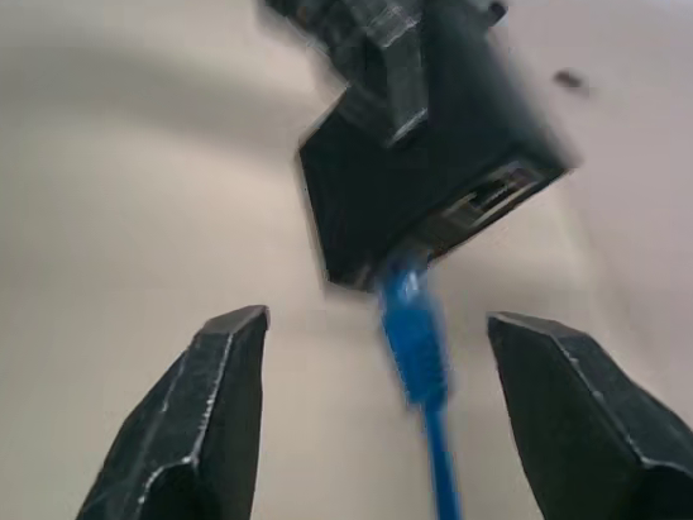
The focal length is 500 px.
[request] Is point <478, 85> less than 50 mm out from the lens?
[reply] no
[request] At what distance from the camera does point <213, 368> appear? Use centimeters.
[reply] 7.0 cm
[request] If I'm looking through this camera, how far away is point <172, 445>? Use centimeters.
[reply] 6.0 cm
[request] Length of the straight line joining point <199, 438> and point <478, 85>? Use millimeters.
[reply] 87 mm
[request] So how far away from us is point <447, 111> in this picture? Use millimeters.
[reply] 109 mm
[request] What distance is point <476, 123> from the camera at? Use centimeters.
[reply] 10.4 cm
